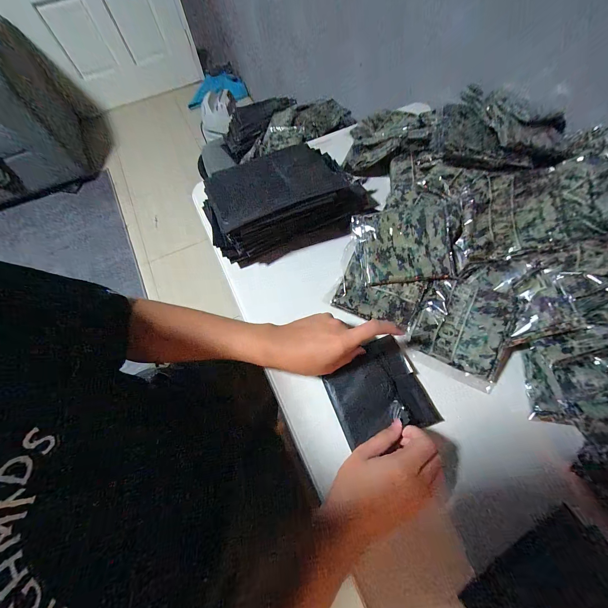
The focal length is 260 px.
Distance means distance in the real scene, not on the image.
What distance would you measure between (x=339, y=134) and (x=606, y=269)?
0.510 meters

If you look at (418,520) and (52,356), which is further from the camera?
(52,356)

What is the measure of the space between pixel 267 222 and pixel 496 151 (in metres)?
0.352

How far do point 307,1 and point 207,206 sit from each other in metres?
0.441

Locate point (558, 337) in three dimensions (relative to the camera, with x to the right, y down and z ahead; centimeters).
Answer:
(33.5, 4.3, 34.5)

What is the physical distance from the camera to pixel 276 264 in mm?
468

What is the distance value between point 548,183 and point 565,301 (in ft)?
0.565

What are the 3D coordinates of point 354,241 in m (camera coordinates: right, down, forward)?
(0.086, -0.106, 0.443)

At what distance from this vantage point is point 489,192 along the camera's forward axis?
0.390 meters

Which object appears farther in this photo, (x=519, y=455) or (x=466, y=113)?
(x=466, y=113)

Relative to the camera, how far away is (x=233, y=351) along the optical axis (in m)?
0.345

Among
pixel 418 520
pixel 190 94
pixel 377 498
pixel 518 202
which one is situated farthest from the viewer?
pixel 190 94

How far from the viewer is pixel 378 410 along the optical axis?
0.352 metres

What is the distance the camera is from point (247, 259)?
0.454 meters

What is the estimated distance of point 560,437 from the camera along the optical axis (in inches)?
13.20

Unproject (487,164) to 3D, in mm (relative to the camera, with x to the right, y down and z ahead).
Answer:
(281, -213, 400)

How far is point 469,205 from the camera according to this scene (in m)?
0.397

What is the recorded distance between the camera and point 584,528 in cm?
29.8

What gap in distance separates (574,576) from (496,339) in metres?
0.258

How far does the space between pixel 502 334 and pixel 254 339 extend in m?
0.340

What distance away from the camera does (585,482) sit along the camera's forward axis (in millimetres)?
313

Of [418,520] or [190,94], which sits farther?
[190,94]

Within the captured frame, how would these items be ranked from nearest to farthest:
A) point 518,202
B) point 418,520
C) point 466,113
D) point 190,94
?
point 418,520, point 518,202, point 466,113, point 190,94
